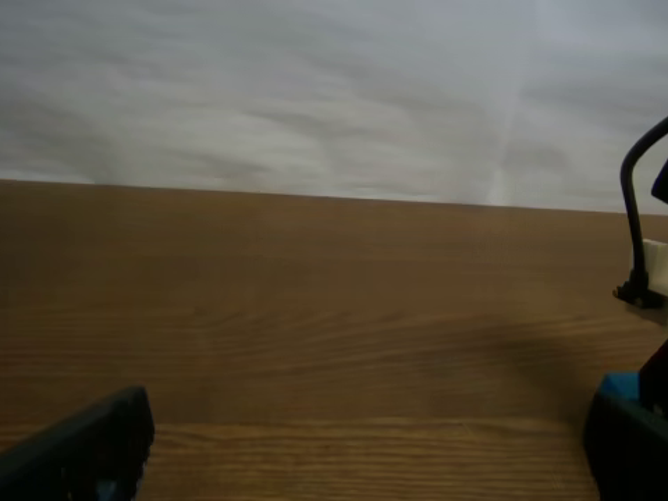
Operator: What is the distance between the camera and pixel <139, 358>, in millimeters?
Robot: Roughly 348 millimeters.
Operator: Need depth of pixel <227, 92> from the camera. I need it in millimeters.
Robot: Roughly 563 millimeters.
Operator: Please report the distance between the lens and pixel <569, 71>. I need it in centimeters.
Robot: The camera is 56.2 centimeters from pixel <569, 71>.
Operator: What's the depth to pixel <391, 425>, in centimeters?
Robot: Estimated at 30.7 centimeters.
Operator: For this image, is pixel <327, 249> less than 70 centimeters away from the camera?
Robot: yes
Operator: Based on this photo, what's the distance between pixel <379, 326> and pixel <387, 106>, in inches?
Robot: Straight line: 12.3 inches.
